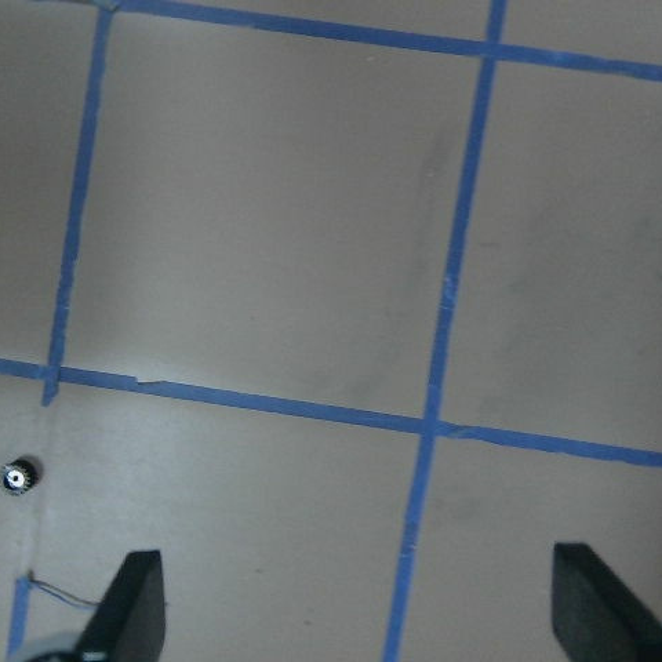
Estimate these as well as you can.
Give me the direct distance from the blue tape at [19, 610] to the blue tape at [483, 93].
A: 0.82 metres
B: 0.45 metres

B: 0.45 metres

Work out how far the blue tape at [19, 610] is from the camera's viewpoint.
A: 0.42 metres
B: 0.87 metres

A: 0.42 metres

